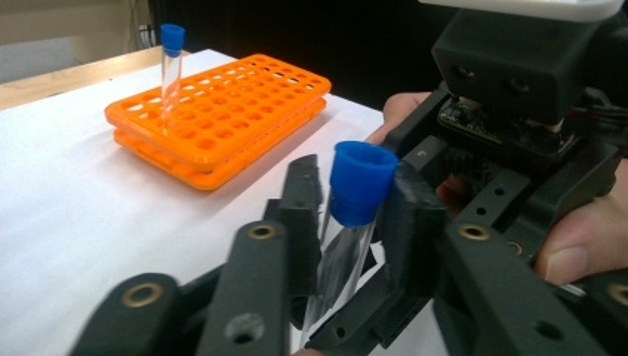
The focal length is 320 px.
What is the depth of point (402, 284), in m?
0.08
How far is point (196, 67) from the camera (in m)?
0.50
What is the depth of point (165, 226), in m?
0.26
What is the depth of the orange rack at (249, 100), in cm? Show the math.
Physical size ≈ 22.8 cm
Opposite edges: (137, 154), (327, 91)
Apparent size = √((327 − 137)² + (154 − 91)²) = 200 px
Distance = focal length × physical size ÷ apparent size = 320 × 22.8 ÷ 200 = 36.5 cm
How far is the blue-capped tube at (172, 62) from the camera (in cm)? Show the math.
Physical size ≈ 6.7 cm
Opposite edges: (172, 24), (173, 108)
Apparent size = √((173 − 172)² + (108 − 24)²) = 84 px
Distance = focal length × physical size ÷ apparent size = 320 × 6.7 ÷ 84 = 25.5 cm
